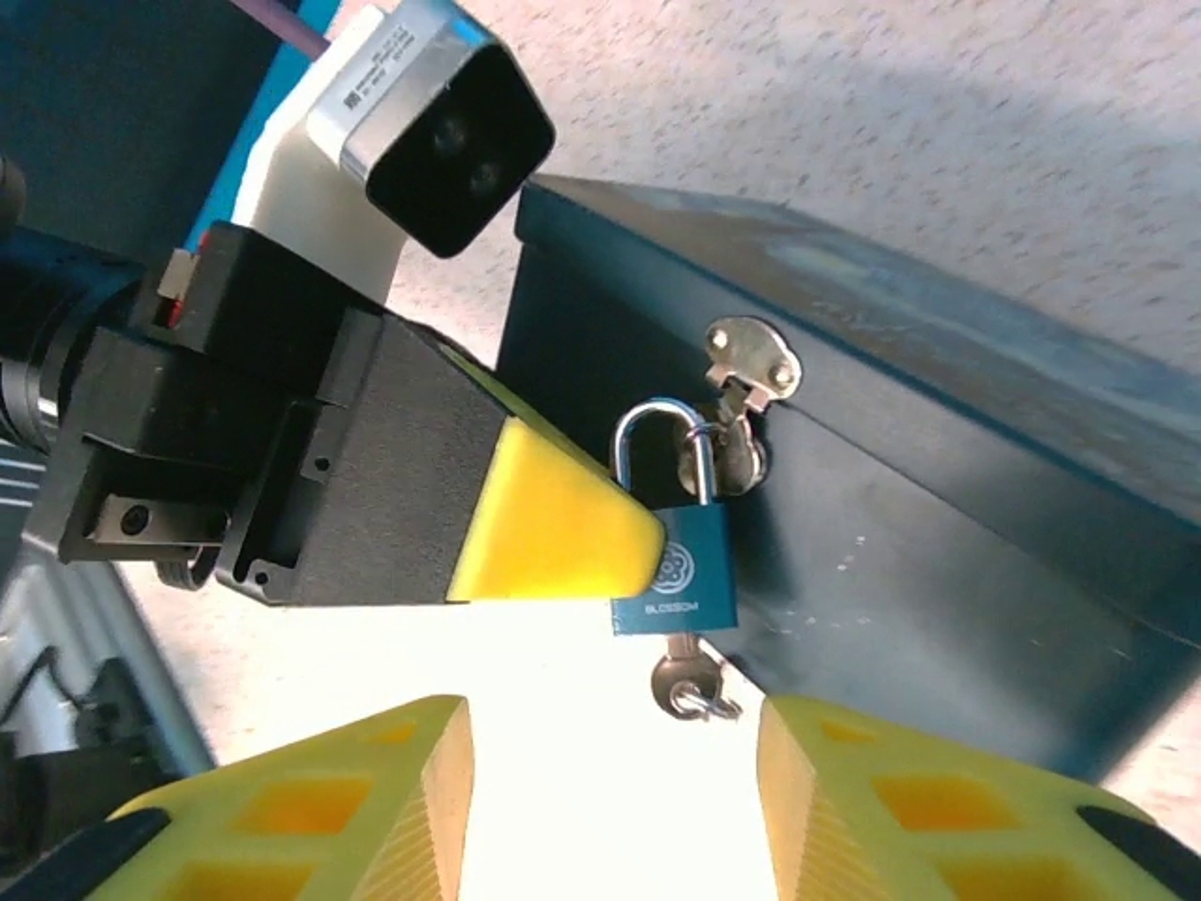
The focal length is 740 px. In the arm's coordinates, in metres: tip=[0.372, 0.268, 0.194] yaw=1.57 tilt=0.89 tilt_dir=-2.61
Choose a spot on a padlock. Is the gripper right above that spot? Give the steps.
Padlock: at (689, 599)
Going straight down, the gripper lands at: (910, 685)
Gap right in the picture ≈ -0.012 m
Gap up in the picture ≈ 0.020 m
Picture right, in the arm's axes = (cos(yaw), sin(yaw)) = (cos(1.57), sin(1.57)) = (0.001, 1.000)
Picture up, in the arm's axes = (-sin(yaw), cos(yaw)) = (-1.000, 0.001)
Move = gap right × picture right + gap up × picture up = -0.012 × (0.001, 1.000) + 0.020 × (-1.000, 0.001) = (-0.020, -0.012) m
New position = tip + move = (0.372, 0.268) + (-0.020, -0.012) = (0.352, 0.256) m
Length of the move = √((-0.020)² + (-0.012)²) = 0.023 m
Lined up (within 0.02 m)? 0.023 ≥ 0.02, so no
